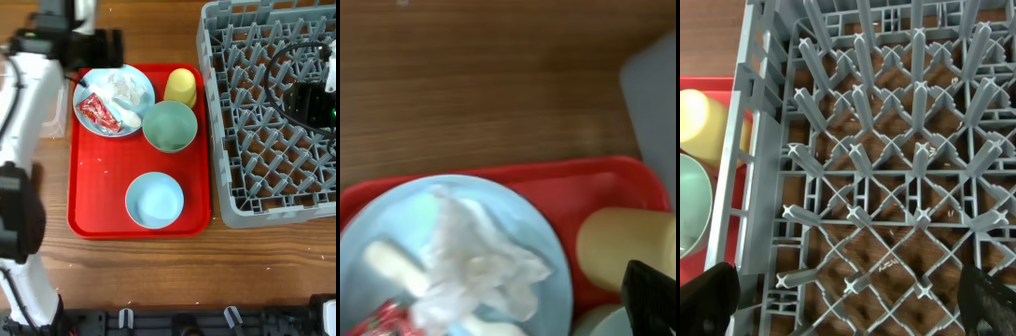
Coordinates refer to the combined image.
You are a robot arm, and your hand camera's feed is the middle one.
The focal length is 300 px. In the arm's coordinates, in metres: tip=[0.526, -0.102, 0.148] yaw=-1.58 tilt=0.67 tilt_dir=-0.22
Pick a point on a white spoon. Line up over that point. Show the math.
White spoon: at (396, 266)
Going straight down, the gripper lands at: (446, 246)
Error right in the image ~ -0.039 m
Error up in the image ~ -0.014 m
Image right, in the arm's axes = (cos(yaw), sin(yaw)) = (cos(-1.58), sin(-1.58)) = (-0.009, -1.000)
Image up, in the arm's axes = (-sin(yaw), cos(yaw)) = (1.000, -0.009)
Move = error right * image right + error up * image up = -0.039 * (-0.009, -1.000) + (-0.014) * (1.000, -0.009) = (-0.014, 0.039) m
Target = tip + move = (0.526, -0.102) + (-0.014, 0.039) = (0.512, -0.063) m
Length of the move = sqrt((-0.014)**2 + 0.039**2) = 0.041 m
Lined up before moving (within 0.02 m)? 0.041 >= 0.02, so no
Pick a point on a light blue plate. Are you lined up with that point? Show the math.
Light blue plate: at (358, 252)
Going straight down, the gripper lands at: (446, 246)
Error right in the image ~ -0.066 m
Error up in the image ~ -0.004 m
Image right, in the arm's axes = (cos(yaw), sin(yaw)) = (cos(-1.58), sin(-1.58)) = (-0.009, -1.000)
Image up, in the arm's axes = (-sin(yaw), cos(yaw)) = (1.000, -0.009)
Move = error right * image right + error up * image up = -0.066 * (-0.009, -1.000) + (-0.004) * (1.000, -0.009) = (-0.003, 0.066) m
Target = tip + move = (0.526, -0.102) + (-0.003, 0.066) = (0.523, -0.036) m
Length of the move = sqrt((-0.003)**2 + 0.066**2) = 0.066 m
Lined up (within 0.02 m)? 0.066 >= 0.02, so no
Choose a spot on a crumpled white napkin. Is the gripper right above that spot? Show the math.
Crumpled white napkin: at (480, 266)
Going straight down, the gripper lands at: (446, 246)
Error right in the image ~ 0.028 m
Error up in the image ~ -0.016 m
Image right, in the arm's axes = (cos(yaw), sin(yaw)) = (cos(-1.58), sin(-1.58)) = (-0.009, -1.000)
Image up, in the arm's axes = (-sin(yaw), cos(yaw)) = (1.000, -0.009)
Move = error right * image right + error up * image up = 0.028 * (-0.009, -1.000) + (-0.016) * (1.000, -0.009) = (-0.016, -0.028) m
Target = tip + move = (0.526, -0.102) + (-0.016, -0.028) = (0.510, -0.130) m
Length of the move = sqrt((-0.016)**2 + (-0.028)**2) = 0.032 m
Lined up (within 0.02 m)? 0.032 >= 0.02, so no
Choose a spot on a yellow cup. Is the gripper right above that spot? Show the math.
Yellow cup: at (651, 252)
Going straight down, the gripper lands at: (446, 246)
Error right in the image ~ 0.129 m
Error up in the image ~ -0.001 m
Image right, in the arm's axes = (cos(yaw), sin(yaw)) = (cos(-1.58), sin(-1.58)) = (-0.009, -1.000)
Image up, in the arm's axes = (-sin(yaw), cos(yaw)) = (1.000, -0.009)
Move = error right * image right + error up * image up = 0.129 * (-0.009, -1.000) + (-0.001) * (1.000, -0.009) = (-0.002, -0.129) m
Target = tip + move = (0.526, -0.102) + (-0.002, -0.129) = (0.524, -0.231) m
Length of the move = sqrt((-0.002)**2 + (-0.129)**2) = 0.129 m
Lined up (within 0.02 m)? 0.129 >= 0.02, so no
